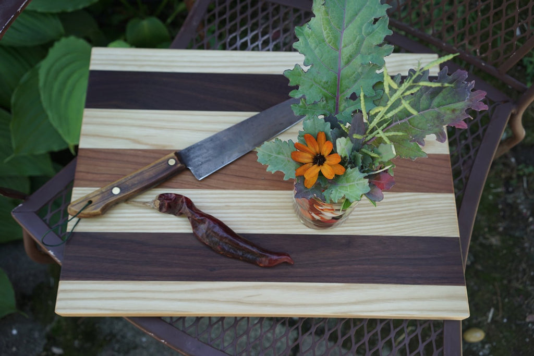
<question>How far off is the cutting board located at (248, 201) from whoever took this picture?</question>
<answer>About 722 millimeters</answer>
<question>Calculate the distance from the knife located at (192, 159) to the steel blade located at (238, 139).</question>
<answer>About 57 millimeters</answer>
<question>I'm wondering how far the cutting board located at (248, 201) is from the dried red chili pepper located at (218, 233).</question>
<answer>About 57 millimeters</answer>
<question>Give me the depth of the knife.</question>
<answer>About 726 millimeters</answer>
